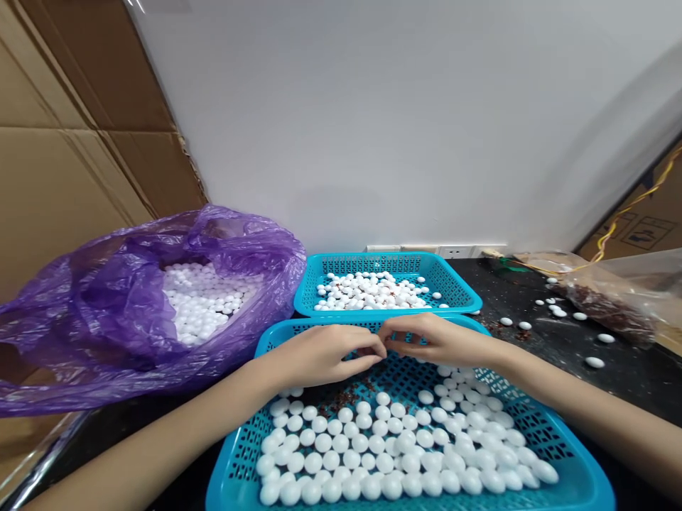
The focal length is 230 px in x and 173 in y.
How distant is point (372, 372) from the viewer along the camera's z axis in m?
0.294

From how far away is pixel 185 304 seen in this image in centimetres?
37.7

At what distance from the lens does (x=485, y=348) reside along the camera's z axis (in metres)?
0.224

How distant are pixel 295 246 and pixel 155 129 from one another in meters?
0.321

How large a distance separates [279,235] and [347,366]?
0.858ft

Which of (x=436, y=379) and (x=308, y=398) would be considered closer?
(x=308, y=398)

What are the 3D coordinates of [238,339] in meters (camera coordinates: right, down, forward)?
(-0.121, 0.132, 0.272)

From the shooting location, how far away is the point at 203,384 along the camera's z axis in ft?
0.829

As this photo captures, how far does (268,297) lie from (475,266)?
1.650 feet

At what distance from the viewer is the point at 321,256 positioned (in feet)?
1.583

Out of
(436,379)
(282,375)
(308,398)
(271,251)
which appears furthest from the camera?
(271,251)

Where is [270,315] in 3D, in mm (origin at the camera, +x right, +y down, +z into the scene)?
(-90, 102, 291)

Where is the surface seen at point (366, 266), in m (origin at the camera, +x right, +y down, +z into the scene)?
(0.056, 0.032, 0.495)

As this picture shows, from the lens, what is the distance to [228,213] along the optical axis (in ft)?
1.269

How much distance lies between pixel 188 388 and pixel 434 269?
447 mm

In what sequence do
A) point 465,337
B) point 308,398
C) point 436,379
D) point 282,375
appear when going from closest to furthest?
point 282,375, point 465,337, point 308,398, point 436,379

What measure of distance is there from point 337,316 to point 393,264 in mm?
219

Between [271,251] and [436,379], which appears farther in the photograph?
[271,251]

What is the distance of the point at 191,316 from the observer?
367 millimetres

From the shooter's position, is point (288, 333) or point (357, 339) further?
point (288, 333)

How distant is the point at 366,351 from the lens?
0.273 m

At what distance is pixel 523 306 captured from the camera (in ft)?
1.355

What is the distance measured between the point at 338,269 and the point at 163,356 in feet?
1.062
